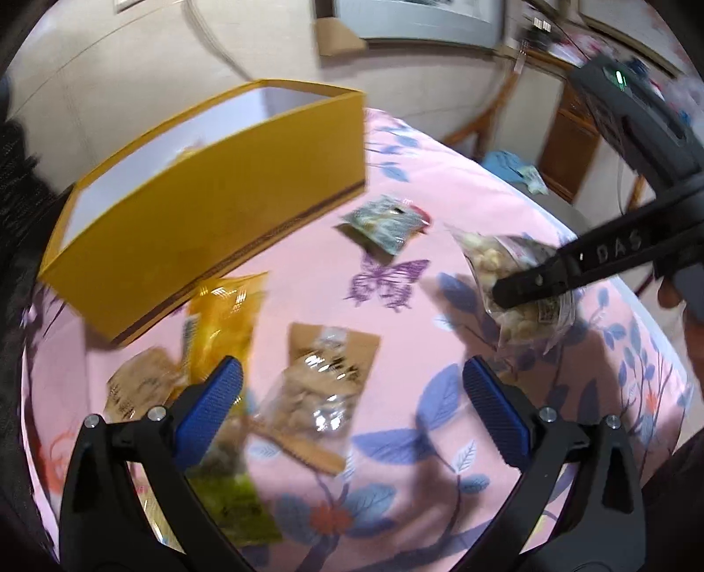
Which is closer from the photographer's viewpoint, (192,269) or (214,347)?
(214,347)

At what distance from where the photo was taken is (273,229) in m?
0.247

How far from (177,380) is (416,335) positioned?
0.595 ft

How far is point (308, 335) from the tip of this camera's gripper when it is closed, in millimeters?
58

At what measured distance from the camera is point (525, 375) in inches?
6.53

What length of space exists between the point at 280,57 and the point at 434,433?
1.958 ft

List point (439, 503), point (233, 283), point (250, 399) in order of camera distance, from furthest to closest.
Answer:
point (233, 283), point (250, 399), point (439, 503)

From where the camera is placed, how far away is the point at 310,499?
0.128 meters

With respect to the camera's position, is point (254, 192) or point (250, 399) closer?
point (250, 399)

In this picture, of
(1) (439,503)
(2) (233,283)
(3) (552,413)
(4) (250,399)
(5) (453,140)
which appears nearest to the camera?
(3) (552,413)

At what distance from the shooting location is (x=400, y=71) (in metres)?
0.523

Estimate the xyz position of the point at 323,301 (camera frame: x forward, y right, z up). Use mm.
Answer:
(219, -23, -17)

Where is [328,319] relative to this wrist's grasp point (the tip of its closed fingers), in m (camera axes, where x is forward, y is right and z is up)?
(0.079, -0.018, 0.005)

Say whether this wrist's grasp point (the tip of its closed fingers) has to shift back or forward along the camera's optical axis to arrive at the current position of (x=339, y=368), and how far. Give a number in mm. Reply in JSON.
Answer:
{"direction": "forward", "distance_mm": 30}

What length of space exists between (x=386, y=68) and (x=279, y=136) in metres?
0.526

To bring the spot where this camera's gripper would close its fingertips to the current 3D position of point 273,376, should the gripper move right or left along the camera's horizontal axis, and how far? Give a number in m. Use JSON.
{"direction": "left", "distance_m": 0.056}

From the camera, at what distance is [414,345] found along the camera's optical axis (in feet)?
0.629

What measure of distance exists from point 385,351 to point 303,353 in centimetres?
6.0

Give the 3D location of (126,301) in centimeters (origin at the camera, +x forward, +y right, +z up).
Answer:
(17.4, -19.5, -1.8)

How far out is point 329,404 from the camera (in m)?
0.148

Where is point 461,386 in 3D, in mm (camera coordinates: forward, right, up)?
(169, 77, -74)

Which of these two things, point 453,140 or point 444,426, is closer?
point 444,426

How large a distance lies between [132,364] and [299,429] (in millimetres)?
141

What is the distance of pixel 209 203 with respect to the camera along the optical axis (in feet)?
0.602

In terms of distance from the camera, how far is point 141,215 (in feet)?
0.481

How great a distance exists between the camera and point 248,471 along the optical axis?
13.7 centimetres

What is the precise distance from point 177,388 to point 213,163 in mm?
166
